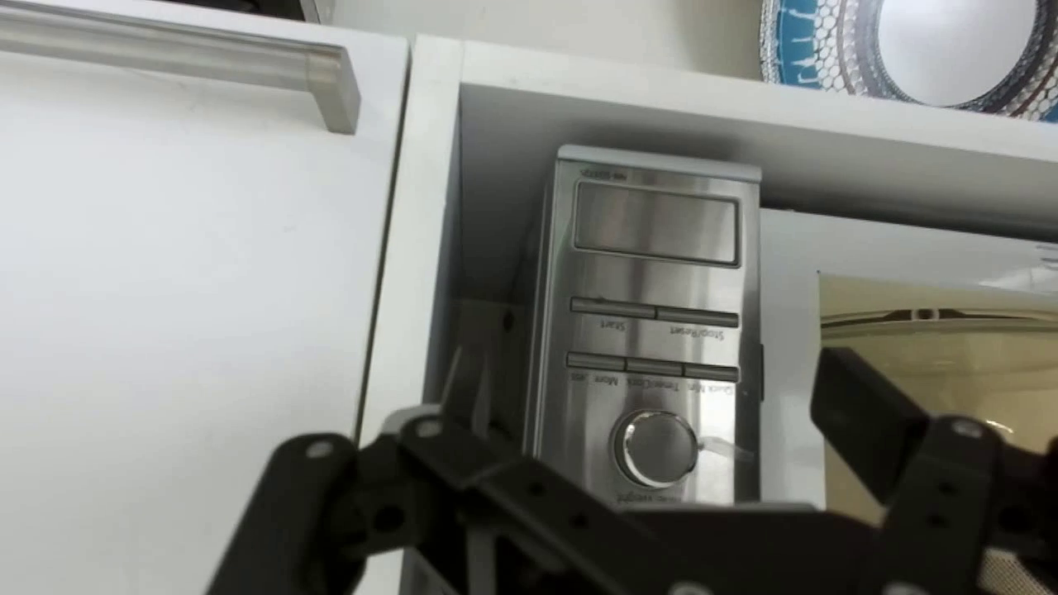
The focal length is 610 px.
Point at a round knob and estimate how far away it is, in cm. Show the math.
Location: (655, 440)
Edge pixels: (615, 449), (698, 449)
Size in pixels = 698 − 615 = 83 px
Actual size ≈ 3.0 cm
Distance from the camera = focal length × actual size / size in pixels = 610 × 3.0 / 83 = 22.0 cm
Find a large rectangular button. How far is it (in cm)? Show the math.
Location: (579, 360)
Edge pixels: (566, 358), (624, 364)
Size in pixels = √((624 − 566)² + (364 − 358)²) = 58 px
Actual size ≈ 2.2 cm
Distance from the camera = focal length × actual size / size in pixels = 610 × 2.2 / 58 = 23.1 cm
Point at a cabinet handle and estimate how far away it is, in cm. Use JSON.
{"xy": [71, 34], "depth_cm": 19.2}
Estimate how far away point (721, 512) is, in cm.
9.6
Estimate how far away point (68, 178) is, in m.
0.213
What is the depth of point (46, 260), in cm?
20.7
